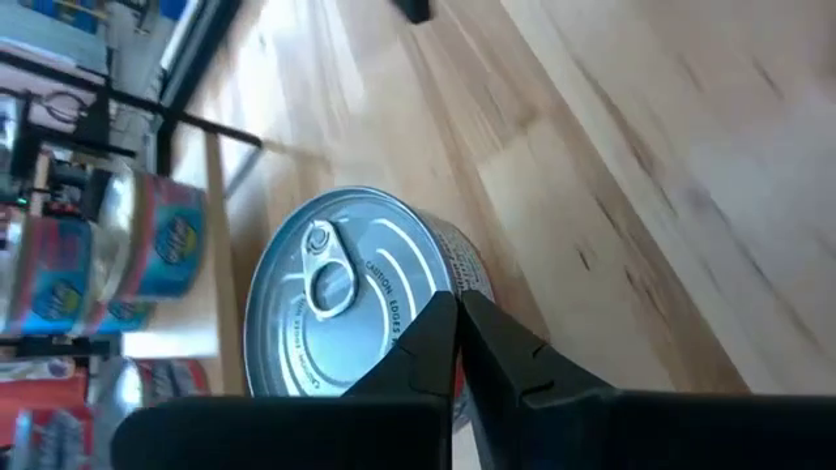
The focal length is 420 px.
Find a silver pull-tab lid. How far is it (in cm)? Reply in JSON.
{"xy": [323, 253], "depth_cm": 13.8}
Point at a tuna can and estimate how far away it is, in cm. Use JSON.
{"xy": [47, 294], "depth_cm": 27.3}
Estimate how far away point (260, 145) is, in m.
0.336
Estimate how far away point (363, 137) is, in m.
0.241
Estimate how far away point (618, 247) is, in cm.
13.4
